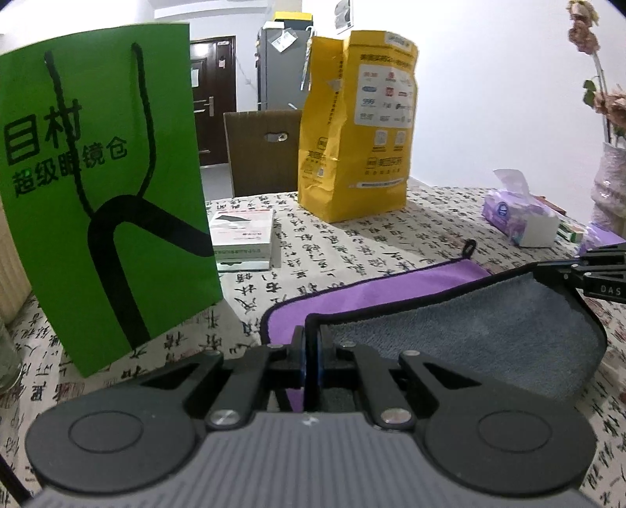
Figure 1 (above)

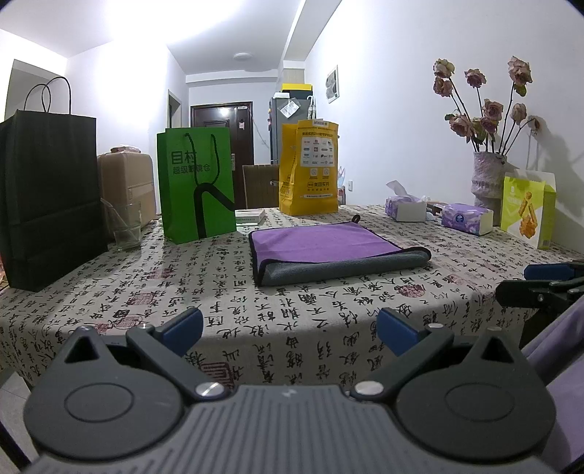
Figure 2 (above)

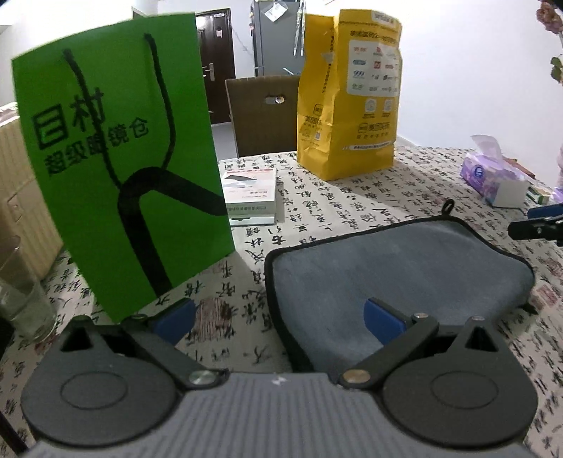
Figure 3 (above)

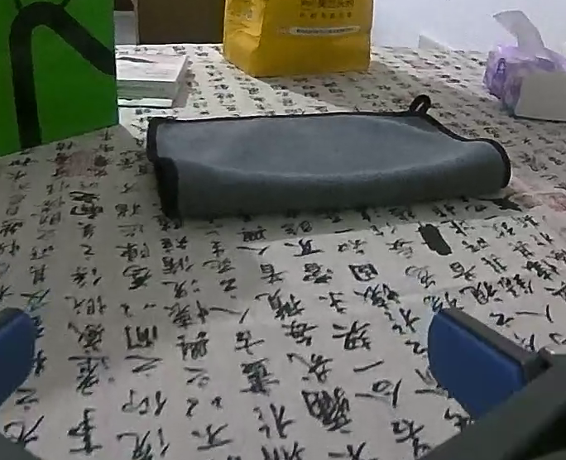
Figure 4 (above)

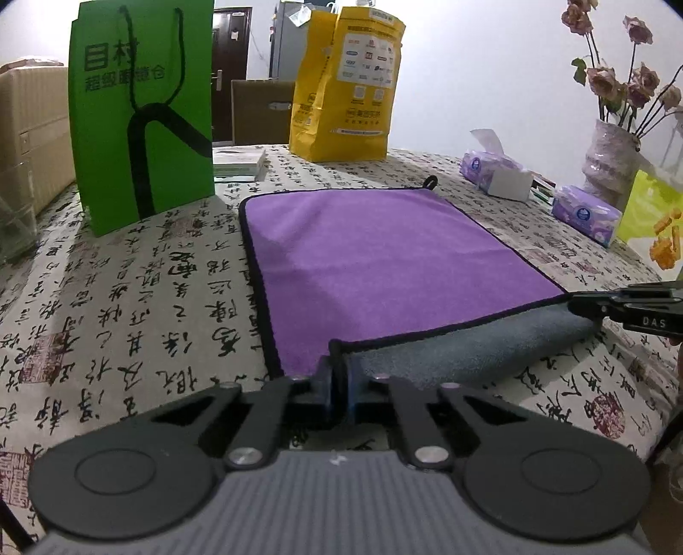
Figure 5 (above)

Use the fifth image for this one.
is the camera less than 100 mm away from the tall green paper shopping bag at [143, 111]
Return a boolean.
False
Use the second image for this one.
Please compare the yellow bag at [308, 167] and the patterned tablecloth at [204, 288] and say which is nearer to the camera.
Looking at the yellow bag at [308, 167] and the patterned tablecloth at [204, 288], what sits nearer the lens is the patterned tablecloth.
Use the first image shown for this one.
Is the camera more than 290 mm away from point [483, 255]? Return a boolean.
True
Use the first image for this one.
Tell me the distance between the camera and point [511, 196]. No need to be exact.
From where the picture was taken, point [511, 196] is about 433 mm away.
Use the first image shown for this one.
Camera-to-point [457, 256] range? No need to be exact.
From the lens, point [457, 256] is about 380 mm away.
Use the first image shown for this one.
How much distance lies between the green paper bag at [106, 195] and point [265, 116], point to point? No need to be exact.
In the real scene, the green paper bag at [106, 195] and point [265, 116] are separated by 1005 mm, point to point.
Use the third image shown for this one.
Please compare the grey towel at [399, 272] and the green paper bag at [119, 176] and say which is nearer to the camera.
When the grey towel at [399, 272] and the green paper bag at [119, 176] are compared by distance to the camera, the closer is the green paper bag.
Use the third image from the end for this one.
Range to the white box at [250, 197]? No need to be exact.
The camera is separated from the white box at [250, 197] by 378 mm.
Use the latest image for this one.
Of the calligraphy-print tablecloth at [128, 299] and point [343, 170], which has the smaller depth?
Of the calligraphy-print tablecloth at [128, 299] and point [343, 170], the shallower in depth is the calligraphy-print tablecloth at [128, 299].
